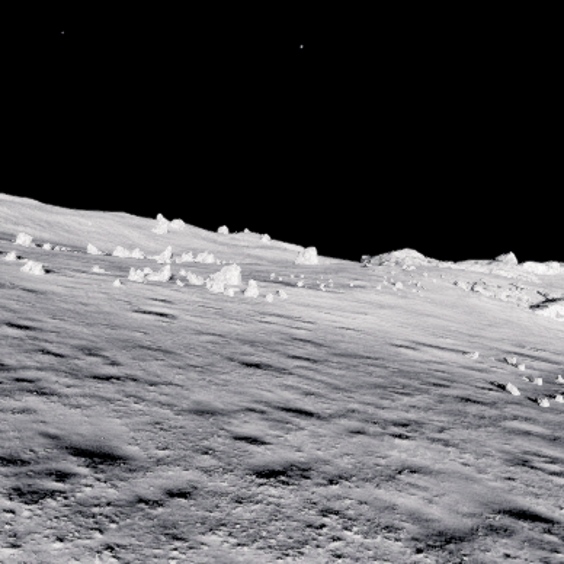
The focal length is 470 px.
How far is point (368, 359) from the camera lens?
50.4 ft

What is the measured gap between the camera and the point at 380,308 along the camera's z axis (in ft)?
93.7

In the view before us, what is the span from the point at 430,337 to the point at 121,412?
17.7 meters

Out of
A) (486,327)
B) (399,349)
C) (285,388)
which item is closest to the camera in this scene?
(285,388)

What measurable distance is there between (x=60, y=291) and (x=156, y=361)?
911cm

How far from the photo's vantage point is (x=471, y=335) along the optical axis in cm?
2596

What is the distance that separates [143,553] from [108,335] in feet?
28.7

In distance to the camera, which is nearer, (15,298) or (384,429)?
(384,429)

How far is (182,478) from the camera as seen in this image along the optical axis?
565cm

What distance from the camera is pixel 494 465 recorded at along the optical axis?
825cm

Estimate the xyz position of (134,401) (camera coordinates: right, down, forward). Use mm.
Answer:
(-2495, 2024, 7870)

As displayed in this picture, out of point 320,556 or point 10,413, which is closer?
point 320,556

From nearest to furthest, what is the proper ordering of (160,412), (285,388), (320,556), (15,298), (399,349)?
1. (320,556)
2. (160,412)
3. (285,388)
4. (15,298)
5. (399,349)

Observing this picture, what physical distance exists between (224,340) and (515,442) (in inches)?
317

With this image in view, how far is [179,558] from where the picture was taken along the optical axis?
4227mm

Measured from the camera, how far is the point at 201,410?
8082 mm

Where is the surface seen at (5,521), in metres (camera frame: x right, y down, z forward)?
(-2.50, 2.16, 4.23)

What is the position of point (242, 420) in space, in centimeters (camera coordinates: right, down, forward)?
(-69, 236, 799)

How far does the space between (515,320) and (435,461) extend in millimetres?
32513

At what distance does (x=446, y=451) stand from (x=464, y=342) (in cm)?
1553

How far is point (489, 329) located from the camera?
30.0 meters

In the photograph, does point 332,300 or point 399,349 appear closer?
point 399,349

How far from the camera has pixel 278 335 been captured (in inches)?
657
